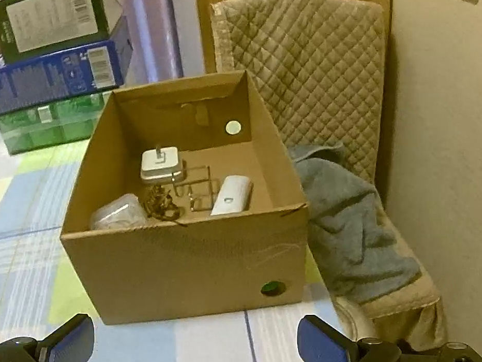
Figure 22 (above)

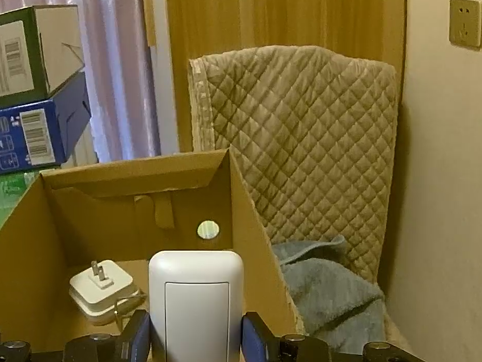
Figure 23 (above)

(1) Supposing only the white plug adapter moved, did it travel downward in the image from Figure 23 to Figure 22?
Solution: No
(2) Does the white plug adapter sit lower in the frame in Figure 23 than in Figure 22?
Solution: Yes
